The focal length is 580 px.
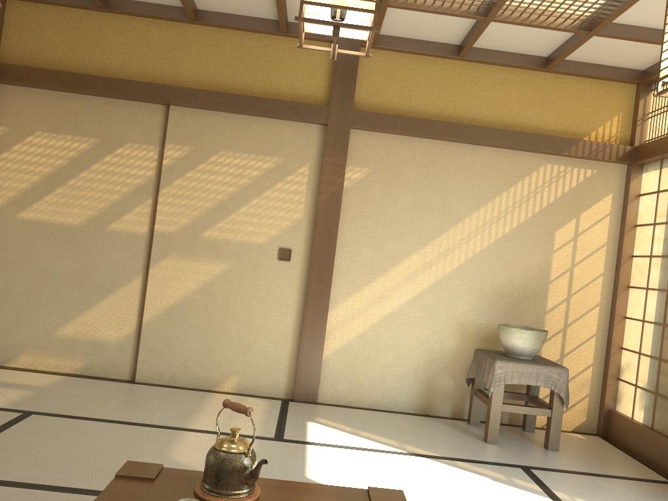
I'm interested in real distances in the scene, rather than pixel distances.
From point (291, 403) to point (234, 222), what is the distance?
1.50 meters

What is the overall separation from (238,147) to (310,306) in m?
1.41

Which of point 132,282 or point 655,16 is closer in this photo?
point 655,16

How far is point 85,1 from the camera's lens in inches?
179

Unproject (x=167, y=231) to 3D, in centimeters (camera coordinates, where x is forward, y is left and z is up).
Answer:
(463, 133, 15)

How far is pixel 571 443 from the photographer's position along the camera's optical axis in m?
4.32

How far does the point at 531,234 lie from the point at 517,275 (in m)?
0.36

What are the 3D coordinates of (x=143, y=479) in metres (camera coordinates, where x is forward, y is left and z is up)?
(1.95, 0.64, -0.77)

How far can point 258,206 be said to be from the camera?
184 inches

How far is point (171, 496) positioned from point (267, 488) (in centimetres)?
33

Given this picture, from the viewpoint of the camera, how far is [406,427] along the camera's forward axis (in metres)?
4.21

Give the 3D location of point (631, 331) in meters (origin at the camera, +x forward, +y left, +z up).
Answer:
(4.59, -2.36, -0.64)

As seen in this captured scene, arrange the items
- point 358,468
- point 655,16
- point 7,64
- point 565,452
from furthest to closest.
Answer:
1. point 7,64
2. point 565,452
3. point 655,16
4. point 358,468

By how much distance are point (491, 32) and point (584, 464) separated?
3.14 meters

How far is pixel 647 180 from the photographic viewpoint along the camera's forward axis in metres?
4.62

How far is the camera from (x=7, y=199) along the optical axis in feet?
15.1

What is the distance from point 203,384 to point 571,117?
371 cm

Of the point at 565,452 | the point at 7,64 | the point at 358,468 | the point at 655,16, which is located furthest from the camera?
the point at 7,64

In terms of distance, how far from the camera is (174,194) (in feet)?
15.2

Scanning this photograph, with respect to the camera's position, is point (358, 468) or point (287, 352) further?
point (287, 352)

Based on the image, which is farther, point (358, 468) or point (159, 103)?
point (159, 103)

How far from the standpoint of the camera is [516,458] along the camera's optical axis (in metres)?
3.81

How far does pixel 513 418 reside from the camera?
15.5ft
